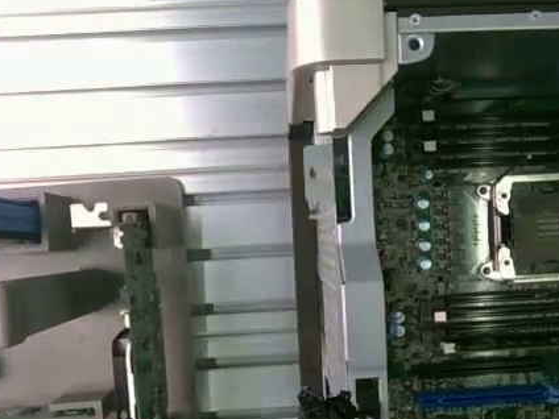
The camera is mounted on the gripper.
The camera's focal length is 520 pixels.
range to the gpu near (141, 356) - 0.303 m
the spot at (128, 312) compared to the spot at (230, 199), nearer - The spot at (128, 312)
Euclidean the gpu near (141, 356)–the spot at (230, 199) - 0.130 m
deeper object, the spot at (513, 16) vs the spot at (240, 198) - The spot at (240, 198)
